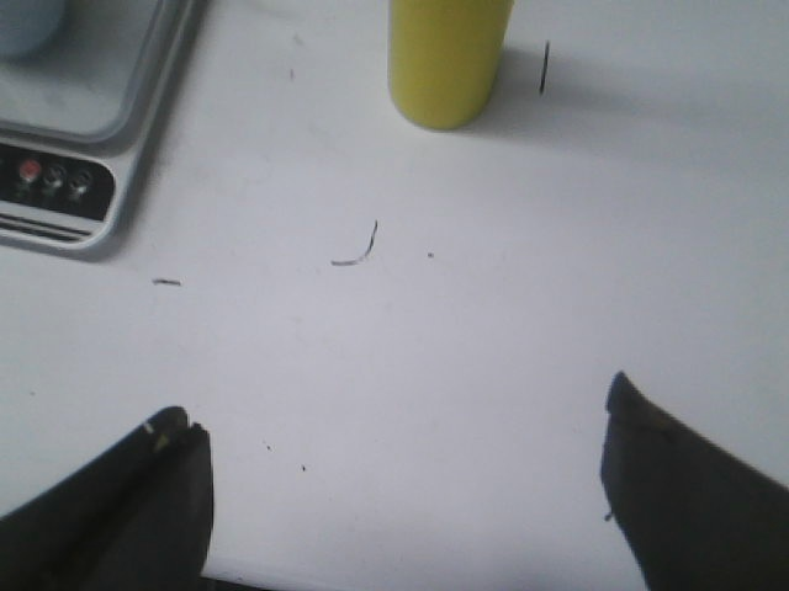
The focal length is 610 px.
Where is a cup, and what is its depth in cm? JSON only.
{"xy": [445, 42], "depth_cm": 30.3}
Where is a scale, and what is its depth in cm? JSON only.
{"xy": [83, 99], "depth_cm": 33.9}
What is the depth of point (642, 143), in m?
0.372
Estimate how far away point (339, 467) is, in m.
0.307
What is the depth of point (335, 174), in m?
0.364
